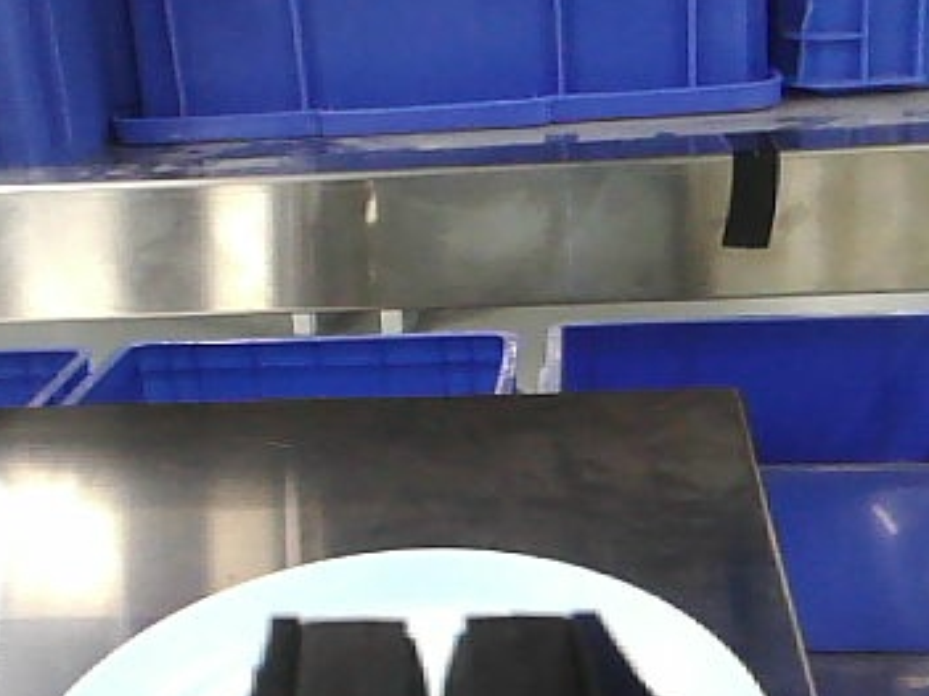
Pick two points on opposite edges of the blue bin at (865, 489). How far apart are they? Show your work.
Actual size ~ 29.3 cm
Opposite edges: (865, 316), (865, 649)
Size in pixels = 649 - 316 = 333 px
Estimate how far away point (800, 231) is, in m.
0.509
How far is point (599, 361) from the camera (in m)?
1.190
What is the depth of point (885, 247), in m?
0.507
